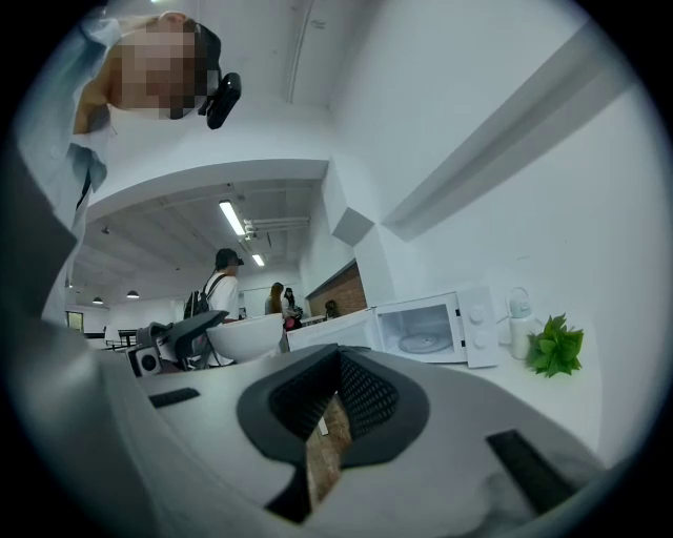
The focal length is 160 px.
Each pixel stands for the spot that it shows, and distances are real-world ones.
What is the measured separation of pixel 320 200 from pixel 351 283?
1224 mm

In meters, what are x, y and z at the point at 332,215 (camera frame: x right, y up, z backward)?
(-0.045, 0.389, -1.170)

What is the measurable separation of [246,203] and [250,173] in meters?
1.949

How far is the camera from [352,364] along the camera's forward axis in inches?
3.33

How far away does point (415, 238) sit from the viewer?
85.2cm

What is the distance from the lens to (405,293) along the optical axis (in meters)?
0.836

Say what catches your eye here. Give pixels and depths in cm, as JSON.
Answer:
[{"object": "bowl", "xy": [249, 335], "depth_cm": 14.5}, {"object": "microwave", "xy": [427, 331], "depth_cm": 67.5}]

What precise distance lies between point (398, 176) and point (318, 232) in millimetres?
1901

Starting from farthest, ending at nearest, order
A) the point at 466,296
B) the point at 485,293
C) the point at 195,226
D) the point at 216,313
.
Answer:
the point at 195,226 → the point at 466,296 → the point at 485,293 → the point at 216,313

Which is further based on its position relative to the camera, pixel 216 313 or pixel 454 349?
pixel 454 349

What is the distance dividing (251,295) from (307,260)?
2581mm

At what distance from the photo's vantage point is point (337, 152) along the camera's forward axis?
39.88 inches

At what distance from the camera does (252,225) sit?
107.37 inches

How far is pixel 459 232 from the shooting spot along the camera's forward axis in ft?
1.969

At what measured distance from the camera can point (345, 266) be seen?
1.649 meters

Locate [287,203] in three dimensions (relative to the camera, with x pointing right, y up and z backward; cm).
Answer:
(-95.2, 119.1, -276.5)

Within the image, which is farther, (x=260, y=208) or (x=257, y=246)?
(x=257, y=246)

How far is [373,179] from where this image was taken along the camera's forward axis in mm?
885
